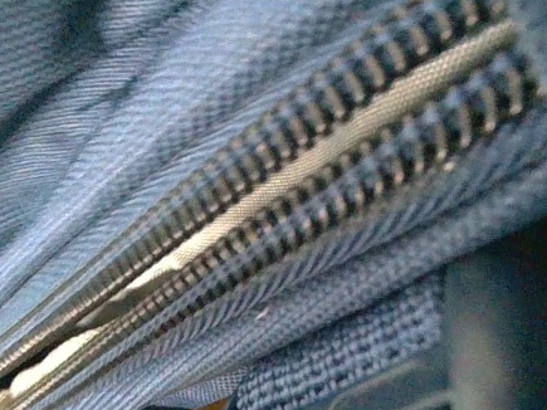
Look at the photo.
1. How far is point (x=215, y=335) from where the picture was taken?
(a) 4.7 cm (b) 7.2 cm
b
2. what depth is point (x=343, y=289) at
(a) 4.4 cm (b) 6.3 cm
b
3. Point (x=215, y=335) from point (x=116, y=399), distance?
(a) 2.3 cm (b) 1.1 cm (c) 4.7 cm (d) 0.5 cm
a
